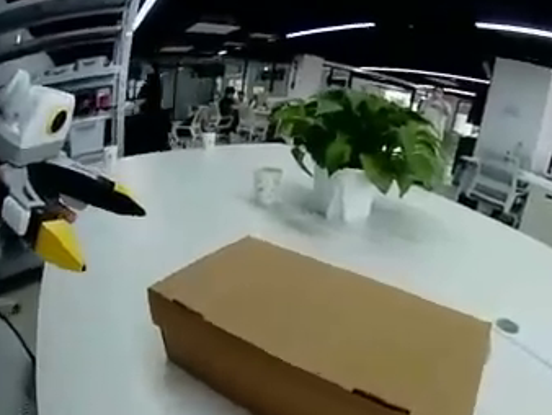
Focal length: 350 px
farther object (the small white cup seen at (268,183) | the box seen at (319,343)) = The small white cup
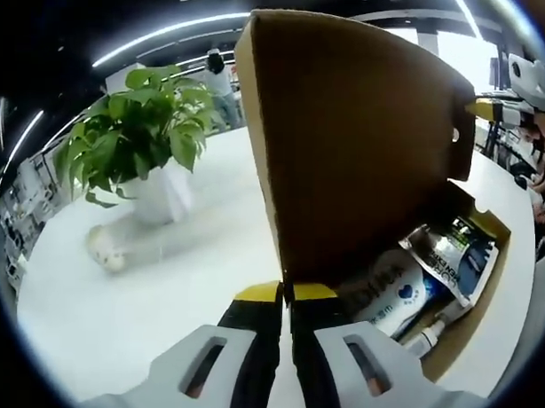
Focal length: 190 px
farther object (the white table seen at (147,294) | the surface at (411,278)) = The white table seen at (147,294)
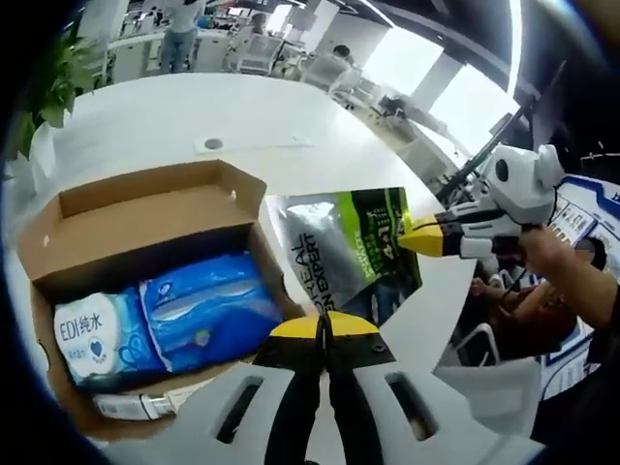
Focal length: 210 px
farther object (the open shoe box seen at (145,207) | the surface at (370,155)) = The surface at (370,155)
